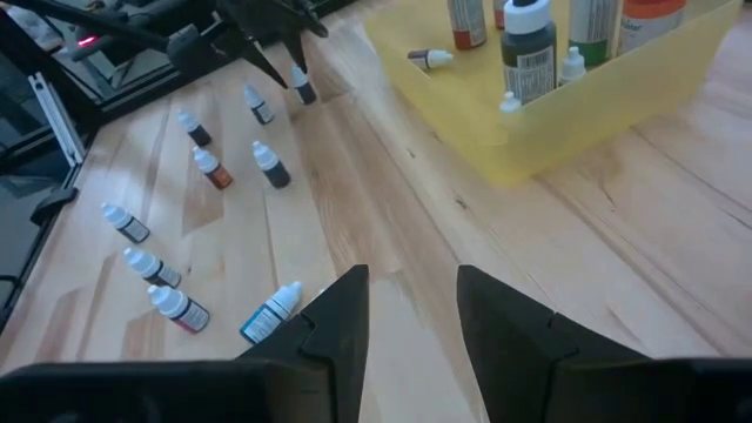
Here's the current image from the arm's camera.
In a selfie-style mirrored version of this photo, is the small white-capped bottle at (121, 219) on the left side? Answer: no
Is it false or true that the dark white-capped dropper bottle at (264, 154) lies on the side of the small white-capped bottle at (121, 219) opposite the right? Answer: false
